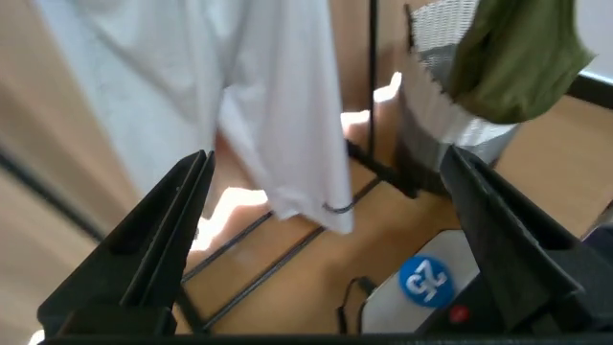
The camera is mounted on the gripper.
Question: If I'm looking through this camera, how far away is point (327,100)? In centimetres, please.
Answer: 45cm

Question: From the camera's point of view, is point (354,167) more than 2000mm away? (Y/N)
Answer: N

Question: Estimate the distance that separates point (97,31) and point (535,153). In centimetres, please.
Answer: 126cm

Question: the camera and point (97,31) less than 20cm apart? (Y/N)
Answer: N

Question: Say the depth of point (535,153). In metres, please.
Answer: 1.06m

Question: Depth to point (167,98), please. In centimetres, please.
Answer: 56cm

